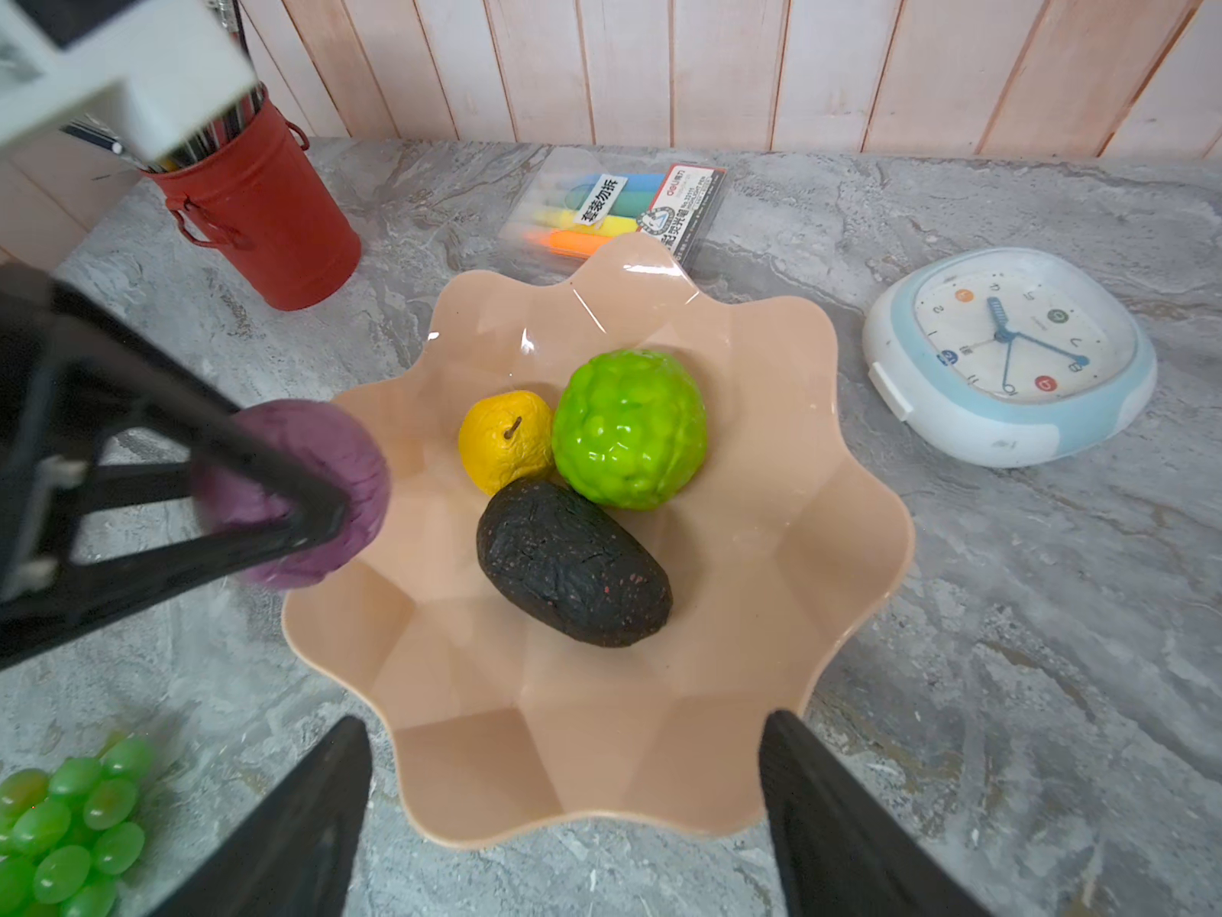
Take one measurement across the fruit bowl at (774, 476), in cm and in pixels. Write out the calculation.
Real span: about 23.7 cm
Edge pixels: (416, 827), (729, 304)
Span in pixels = sqrt((729 - 416)^2 + (827 - 304)^2) = 610 px
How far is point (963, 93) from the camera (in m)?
0.332
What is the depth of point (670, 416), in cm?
20.7
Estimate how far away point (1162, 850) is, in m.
0.174
